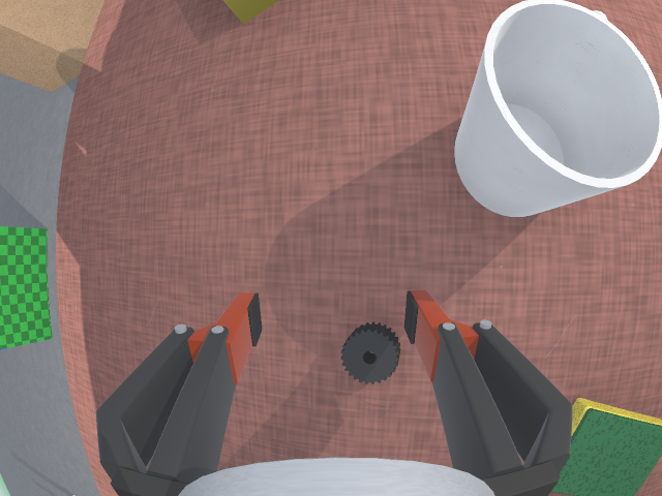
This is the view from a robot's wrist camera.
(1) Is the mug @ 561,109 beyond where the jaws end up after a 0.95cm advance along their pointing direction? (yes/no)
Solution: yes
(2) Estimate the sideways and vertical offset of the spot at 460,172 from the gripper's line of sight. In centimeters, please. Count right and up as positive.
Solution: [+7, +6]
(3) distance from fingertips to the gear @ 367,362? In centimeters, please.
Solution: 5
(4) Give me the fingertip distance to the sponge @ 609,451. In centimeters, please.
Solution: 21
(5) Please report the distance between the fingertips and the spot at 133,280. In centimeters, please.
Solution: 20
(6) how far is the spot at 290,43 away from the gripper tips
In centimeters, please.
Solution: 20
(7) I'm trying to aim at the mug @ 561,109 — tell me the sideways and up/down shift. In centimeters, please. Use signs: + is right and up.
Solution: [+13, +11]
